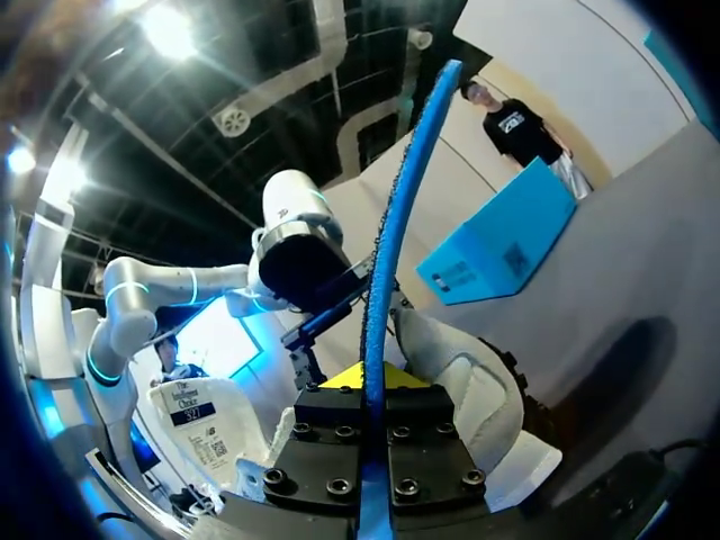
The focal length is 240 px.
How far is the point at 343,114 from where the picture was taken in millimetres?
3785

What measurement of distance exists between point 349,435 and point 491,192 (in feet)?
6.886

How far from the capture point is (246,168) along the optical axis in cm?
359.4

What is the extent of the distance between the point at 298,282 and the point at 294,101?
4.249 m

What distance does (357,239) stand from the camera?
1.790 meters

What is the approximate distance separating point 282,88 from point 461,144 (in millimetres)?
2998

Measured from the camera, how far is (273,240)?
0.180m

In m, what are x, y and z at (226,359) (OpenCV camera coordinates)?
(-1.312, 0.728, 1.698)

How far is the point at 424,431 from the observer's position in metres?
0.066

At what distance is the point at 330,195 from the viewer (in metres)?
1.867

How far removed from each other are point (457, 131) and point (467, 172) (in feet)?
1.348

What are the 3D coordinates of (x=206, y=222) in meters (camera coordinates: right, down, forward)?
(-3.424, -1.106, 3.816)

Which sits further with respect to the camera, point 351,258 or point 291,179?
point 351,258

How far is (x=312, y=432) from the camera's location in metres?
0.063

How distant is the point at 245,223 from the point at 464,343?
18.032ft

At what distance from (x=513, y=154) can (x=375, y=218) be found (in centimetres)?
127.7

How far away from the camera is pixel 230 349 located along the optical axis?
1.725 meters

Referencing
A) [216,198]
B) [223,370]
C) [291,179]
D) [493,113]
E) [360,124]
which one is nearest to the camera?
[291,179]

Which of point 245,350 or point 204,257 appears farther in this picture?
point 204,257

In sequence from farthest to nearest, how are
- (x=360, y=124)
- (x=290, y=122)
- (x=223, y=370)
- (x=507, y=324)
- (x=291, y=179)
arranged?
(x=360, y=124)
(x=290, y=122)
(x=223, y=370)
(x=291, y=179)
(x=507, y=324)

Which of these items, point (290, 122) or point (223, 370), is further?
point (290, 122)

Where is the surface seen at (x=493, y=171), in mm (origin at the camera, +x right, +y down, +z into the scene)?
(1007, -900, 1704)

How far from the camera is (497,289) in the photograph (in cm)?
37.0
